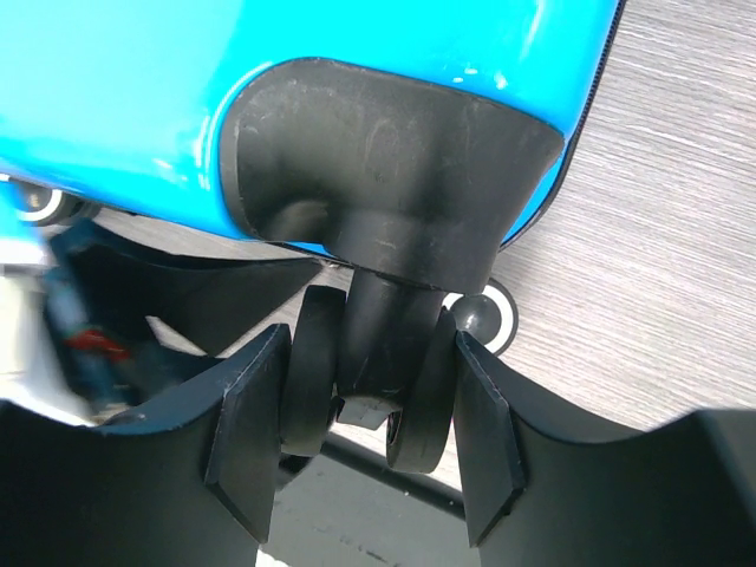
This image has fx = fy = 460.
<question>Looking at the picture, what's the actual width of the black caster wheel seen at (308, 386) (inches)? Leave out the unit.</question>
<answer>0.5</answer>
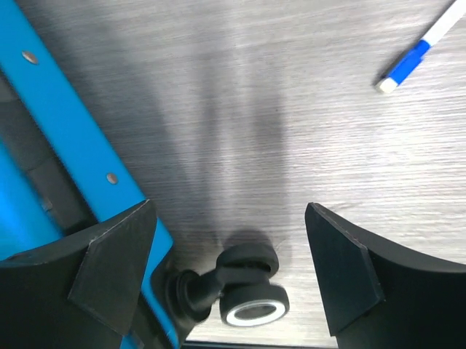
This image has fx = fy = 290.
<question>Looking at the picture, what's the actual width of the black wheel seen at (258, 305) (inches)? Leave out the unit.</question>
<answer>2.1</answer>
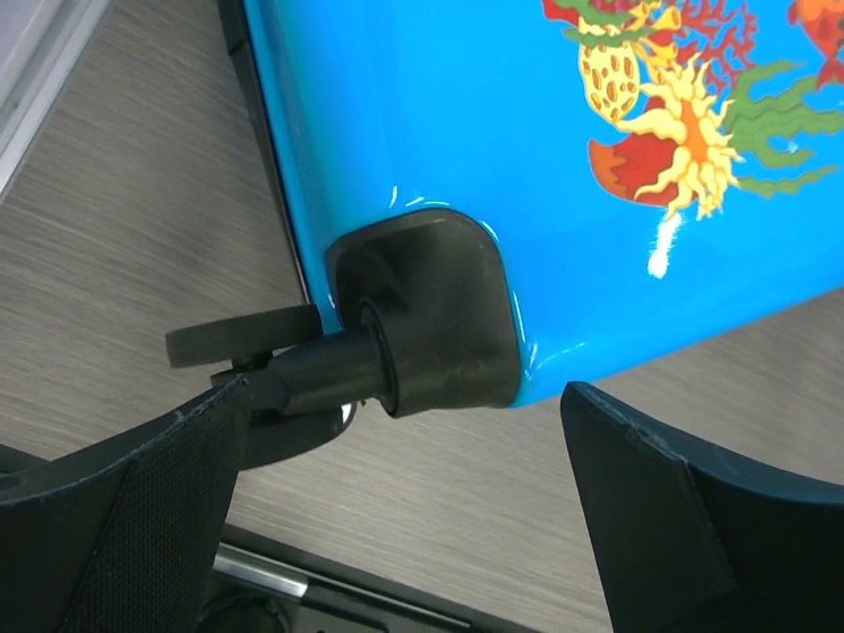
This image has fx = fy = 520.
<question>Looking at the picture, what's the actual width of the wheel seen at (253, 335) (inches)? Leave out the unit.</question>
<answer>0.5</answer>
